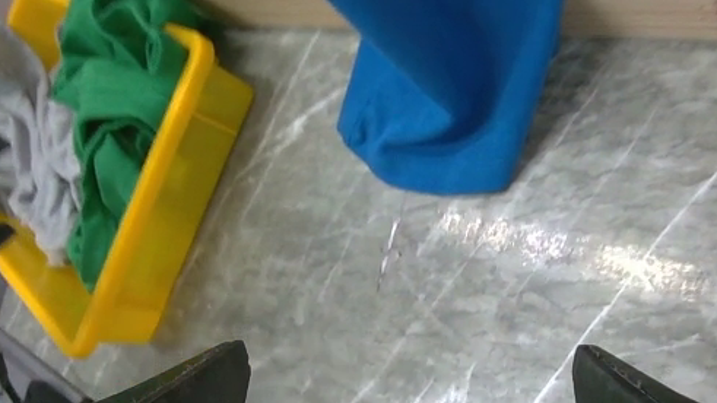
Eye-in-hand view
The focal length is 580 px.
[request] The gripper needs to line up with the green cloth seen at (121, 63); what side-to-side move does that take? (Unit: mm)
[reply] Close to 219 millimeters to the left.
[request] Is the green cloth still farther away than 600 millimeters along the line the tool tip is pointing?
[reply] no
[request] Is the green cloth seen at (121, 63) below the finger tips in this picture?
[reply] No.
